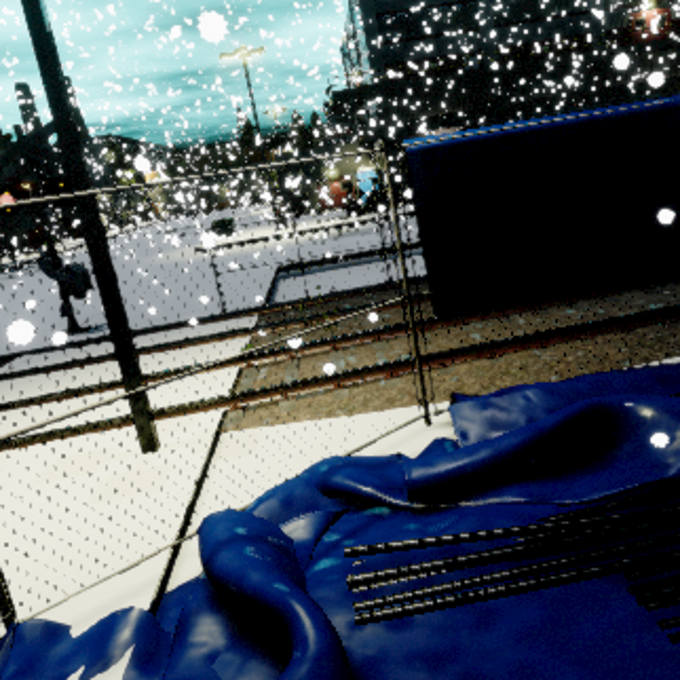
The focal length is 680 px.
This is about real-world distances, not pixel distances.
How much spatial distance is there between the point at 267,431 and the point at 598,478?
4320 millimetres

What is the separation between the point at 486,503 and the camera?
548 centimetres

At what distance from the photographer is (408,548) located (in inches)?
195

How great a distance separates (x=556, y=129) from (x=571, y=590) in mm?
4664

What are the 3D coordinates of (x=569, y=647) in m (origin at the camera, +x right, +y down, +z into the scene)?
(1.39, 1.84, 3.99)

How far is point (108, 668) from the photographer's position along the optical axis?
454 centimetres

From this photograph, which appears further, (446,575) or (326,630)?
(446,575)

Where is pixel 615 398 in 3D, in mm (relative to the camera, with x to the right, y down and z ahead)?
(2549, 532, 6023)

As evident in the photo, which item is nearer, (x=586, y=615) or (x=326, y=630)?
(x=326, y=630)

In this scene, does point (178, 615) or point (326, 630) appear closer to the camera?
point (326, 630)

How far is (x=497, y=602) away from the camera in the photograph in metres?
4.46

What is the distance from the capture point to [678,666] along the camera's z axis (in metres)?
3.68

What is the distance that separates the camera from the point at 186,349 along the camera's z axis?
1338 cm

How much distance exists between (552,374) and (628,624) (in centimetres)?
470

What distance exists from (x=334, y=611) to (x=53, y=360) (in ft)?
38.6

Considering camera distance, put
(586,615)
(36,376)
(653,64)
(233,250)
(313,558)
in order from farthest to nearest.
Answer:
(653,64) → (233,250) → (36,376) → (313,558) → (586,615)

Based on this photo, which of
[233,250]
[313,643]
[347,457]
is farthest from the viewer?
[233,250]

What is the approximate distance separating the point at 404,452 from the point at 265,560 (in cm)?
269

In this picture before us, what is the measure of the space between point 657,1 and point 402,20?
1835cm

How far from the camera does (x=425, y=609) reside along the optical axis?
14.7ft

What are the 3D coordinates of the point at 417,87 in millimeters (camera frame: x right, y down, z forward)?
(5556, -17601, 46413)

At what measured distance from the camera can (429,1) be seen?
149 feet

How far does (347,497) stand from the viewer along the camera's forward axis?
6.18m
